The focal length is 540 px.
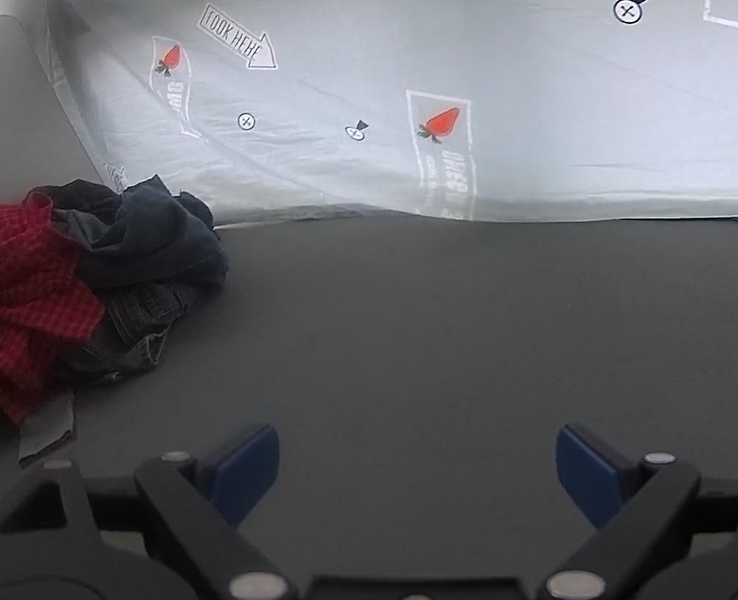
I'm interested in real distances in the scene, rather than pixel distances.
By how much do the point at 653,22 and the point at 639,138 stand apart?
0.143 metres

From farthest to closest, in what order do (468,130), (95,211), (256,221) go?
(256,221) → (95,211) → (468,130)

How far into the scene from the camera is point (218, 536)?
0.068 m

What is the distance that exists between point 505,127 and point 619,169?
0.485ft

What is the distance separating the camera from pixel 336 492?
43.1 centimetres

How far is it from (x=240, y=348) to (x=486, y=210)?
0.371 metres

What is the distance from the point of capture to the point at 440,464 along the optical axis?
1.402 ft

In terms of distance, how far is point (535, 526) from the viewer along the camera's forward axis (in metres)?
0.355

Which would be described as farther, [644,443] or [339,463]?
[339,463]

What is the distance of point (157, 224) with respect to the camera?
0.670 metres

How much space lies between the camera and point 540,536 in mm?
346

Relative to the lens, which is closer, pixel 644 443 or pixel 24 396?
pixel 644 443

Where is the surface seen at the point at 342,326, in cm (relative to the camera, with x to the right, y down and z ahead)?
(-3.0, 3.1, 61.8)

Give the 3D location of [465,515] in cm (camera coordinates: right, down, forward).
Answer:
(7.0, 16.2, 38.0)

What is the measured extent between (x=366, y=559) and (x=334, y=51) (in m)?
0.578

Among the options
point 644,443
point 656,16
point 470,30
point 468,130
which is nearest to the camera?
point 644,443

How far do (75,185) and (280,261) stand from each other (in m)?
0.400

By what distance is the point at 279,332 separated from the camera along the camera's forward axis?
0.643 meters

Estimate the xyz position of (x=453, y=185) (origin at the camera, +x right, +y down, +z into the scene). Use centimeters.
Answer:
(11.2, -15.4, 71.0)

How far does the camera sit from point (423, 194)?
0.743m

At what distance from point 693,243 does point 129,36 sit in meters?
0.930

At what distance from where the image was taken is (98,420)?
23.44 inches

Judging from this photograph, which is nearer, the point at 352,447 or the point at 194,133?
the point at 352,447
